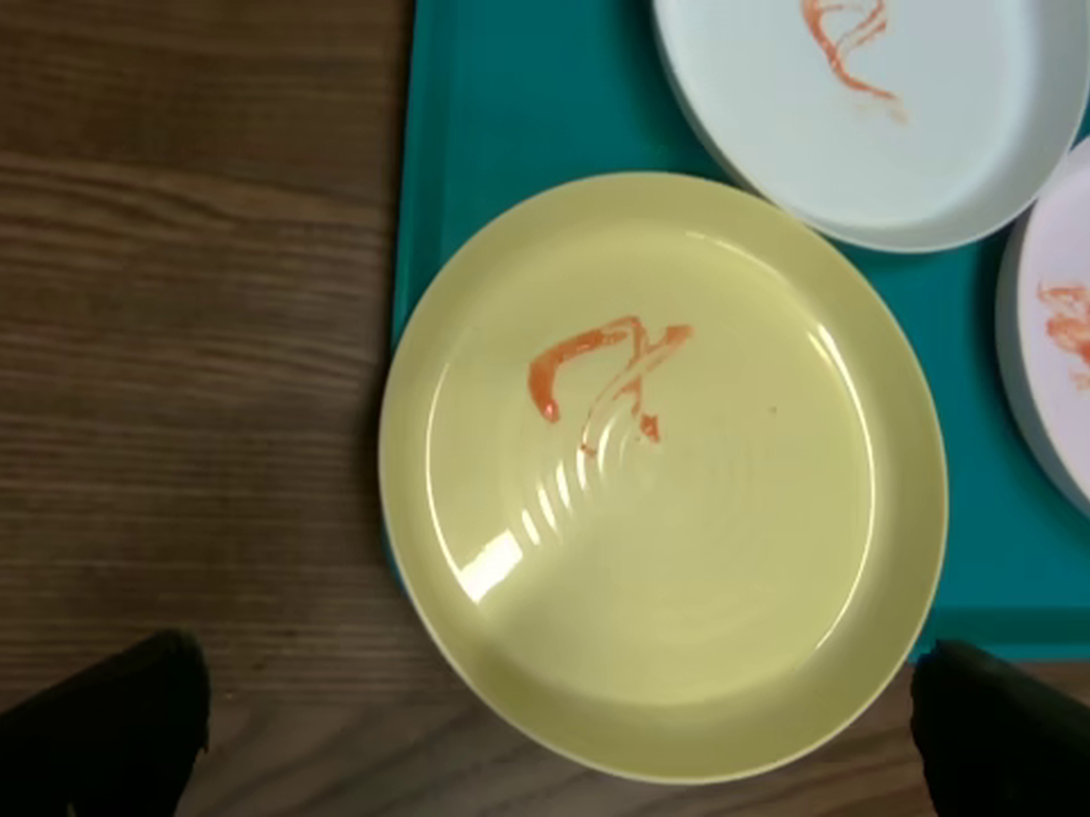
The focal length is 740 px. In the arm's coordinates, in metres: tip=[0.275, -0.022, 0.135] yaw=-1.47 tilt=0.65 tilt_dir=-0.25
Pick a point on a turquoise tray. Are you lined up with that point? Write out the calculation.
Turquoise tray: at (541, 103)
Where the gripper would land if lowered vertically: (450, 587)
Error right in the picture ≈ 0.029 m
Error up in the picture ≈ 0.163 m
Picture right, in the arm's axes = (cos(yaw), sin(yaw)) = (cos(-1.47), sin(-1.47)) = (0.101, -0.995)
Picture up, in the arm's axes = (-sin(yaw), cos(yaw)) = (0.995, 0.101)
Move = error right × picture right + error up × picture up = 0.029 × (0.101, -0.995) + 0.163 × (0.995, 0.101) = (0.165, -0.012) m
Goal = tip + move = (0.275, -0.022) + (0.165, -0.012) = (0.440, -0.034) m
Distance to move = √(0.165² + (-0.012)²) = 0.165 m
Lined up (within 0.02 m)? 0.165 ≥ 0.02, so no
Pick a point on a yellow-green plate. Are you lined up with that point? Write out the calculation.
Yellow-green plate: at (661, 455)
Where the gripper would land if lowered vertically: (450, 587)
Error right in the picture ≈ 0.068 m
Error up in the picture ≈ 0.040 m
Picture right, in the arm's axes = (cos(yaw), sin(yaw)) = (cos(-1.47), sin(-1.47)) = (0.101, -0.995)
Picture up, in the arm's axes = (-sin(yaw), cos(yaw)) = (0.995, 0.101)
Move = error right × picture right + error up × picture up = 0.068 × (0.101, -0.995) + 0.040 × (0.995, 0.101) = (0.047, -0.064) m
Goal = tip + move = (0.275, -0.022) + (0.047, -0.064) = (0.322, -0.086) m
Distance to move = √(0.047² + (-0.064)²) = 0.079 m
Lined up (within 0.02 m)? 0.079 ≥ 0.02, so no
